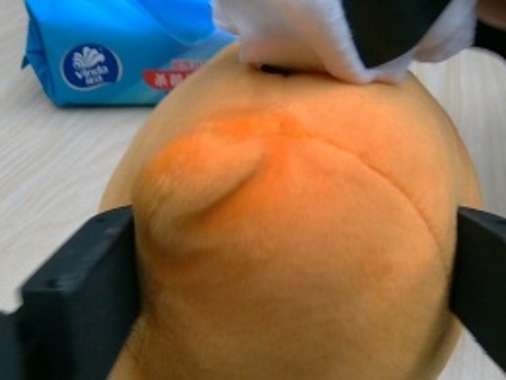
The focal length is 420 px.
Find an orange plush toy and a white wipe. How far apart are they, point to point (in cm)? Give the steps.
Orange plush toy: pixel (292, 262), depth ~ 7.0 cm
White wipe: pixel (283, 18), depth ~ 7.6 cm
Offset in the image plane ~ 4.3 cm
Depth offset = 7.6 - 7.0 = 0.6 cm
Total distance = sqrt(offset in the image plane**2 + depth offset**2) = sqrt(4.3**2 + 0.6**2) = 4.3 cm
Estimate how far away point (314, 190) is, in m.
0.069
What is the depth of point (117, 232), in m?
0.076
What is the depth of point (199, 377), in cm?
7.8
